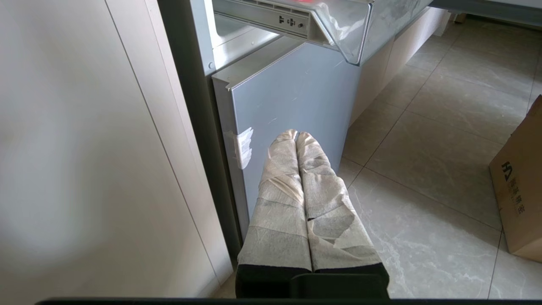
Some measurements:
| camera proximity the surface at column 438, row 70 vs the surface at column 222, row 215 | the surface at column 222, row 215 |
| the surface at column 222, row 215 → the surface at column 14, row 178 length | 49.1 cm |
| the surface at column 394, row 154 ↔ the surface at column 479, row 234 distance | 49.7 cm |
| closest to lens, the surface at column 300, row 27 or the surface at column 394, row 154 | the surface at column 300, row 27 |
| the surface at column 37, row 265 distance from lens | 36.7 cm |
